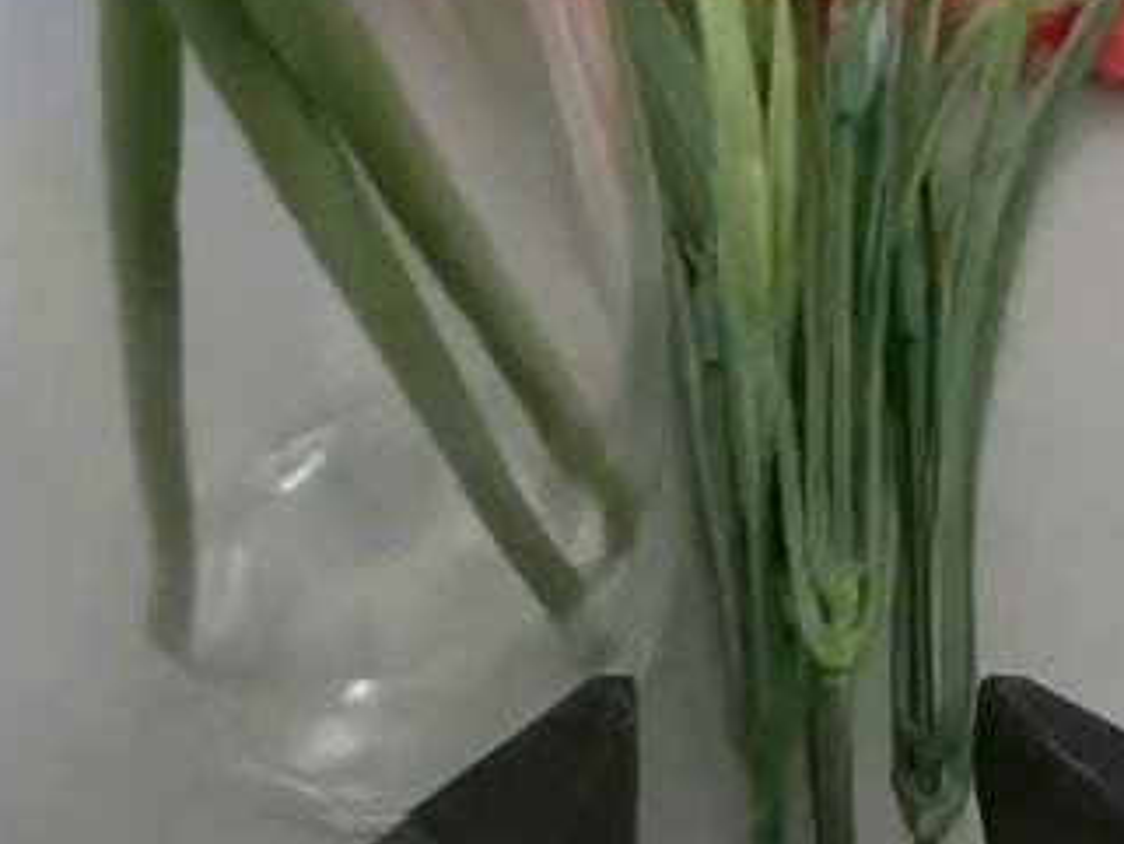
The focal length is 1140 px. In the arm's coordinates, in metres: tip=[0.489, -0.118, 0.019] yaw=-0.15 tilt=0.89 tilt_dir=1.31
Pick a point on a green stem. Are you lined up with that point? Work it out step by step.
Green stem: at (148, 344)
Where the gripper would land if lowered vertically: (770, 795)
Gap right in the picture ≈ -0.079 m
Gap up in the picture ≈ 0.056 m
Picture right, in the arm's axes = (cos(yaw), sin(yaw)) = (cos(-0.15), sin(-0.15)) = (0.989, -0.149)
Picture up, in the arm's axes = (-sin(yaw), cos(yaw)) = (0.149, 0.989)
Move = gap right × picture right + gap up × picture up = -0.079 × (0.989, -0.149) + 0.056 × (0.149, 0.989) = (-0.070, 0.067) m
Target = tip + move = (0.489, -0.118) + (-0.070, 0.067) = (0.419, -0.051) m
Length of the move = √((-0.070)² + 0.067²) = 0.097 m
Lined up (within 0.02 m)? 0.097 ≥ 0.02, so no
